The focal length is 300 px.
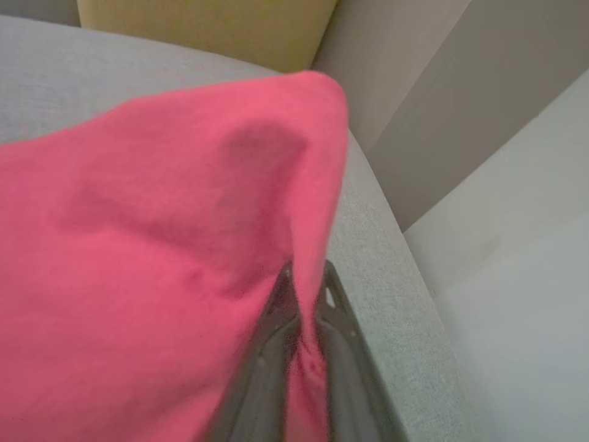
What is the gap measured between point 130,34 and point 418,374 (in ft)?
1.500

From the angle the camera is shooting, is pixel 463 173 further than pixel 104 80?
Yes

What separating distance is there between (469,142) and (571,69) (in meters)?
0.133

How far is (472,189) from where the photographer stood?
486 mm

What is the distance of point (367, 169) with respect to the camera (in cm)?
30.4

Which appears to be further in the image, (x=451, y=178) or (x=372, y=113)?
(x=451, y=178)

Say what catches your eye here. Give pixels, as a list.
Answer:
- pale wall (554,246)

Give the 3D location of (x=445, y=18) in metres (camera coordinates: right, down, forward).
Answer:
(0.141, -0.188, 0.286)

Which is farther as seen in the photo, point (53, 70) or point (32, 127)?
point (53, 70)

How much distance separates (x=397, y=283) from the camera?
219 millimetres

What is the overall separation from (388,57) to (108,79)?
11.15 inches

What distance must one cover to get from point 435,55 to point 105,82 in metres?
0.294

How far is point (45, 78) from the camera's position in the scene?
21.4cm

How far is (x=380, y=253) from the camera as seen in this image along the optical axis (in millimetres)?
232

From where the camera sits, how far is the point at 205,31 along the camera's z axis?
383 mm

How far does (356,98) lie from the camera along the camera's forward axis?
408mm

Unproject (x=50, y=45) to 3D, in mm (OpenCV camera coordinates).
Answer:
(-191, -137, 242)

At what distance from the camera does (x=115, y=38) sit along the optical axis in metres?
0.284
